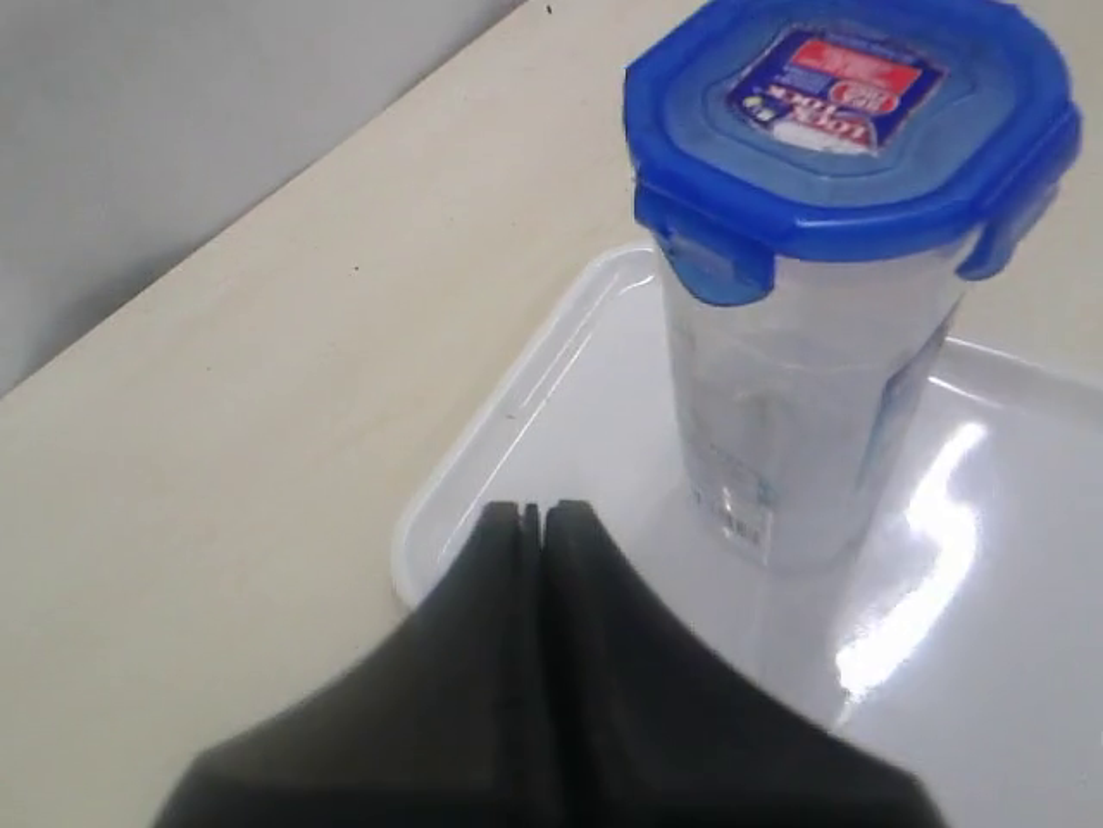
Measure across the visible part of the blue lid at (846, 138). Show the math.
Real span ≈ 8.5 cm
Endpoints: (634, 161), (1078, 115)
Span in pixels = √((1078 - 634)² + (161 - 115)²) = 446 px
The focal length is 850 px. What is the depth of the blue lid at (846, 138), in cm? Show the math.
Distance = focal length · real span / span in pixels = 850 · 8.5 / 446 = 16.2 cm
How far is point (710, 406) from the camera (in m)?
0.23
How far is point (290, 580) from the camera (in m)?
0.33
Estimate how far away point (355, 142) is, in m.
0.49
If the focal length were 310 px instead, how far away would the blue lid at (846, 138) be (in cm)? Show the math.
Distance = focal length · real span / span in pixels = 310 · 8.5 / 446 = 5.9 cm
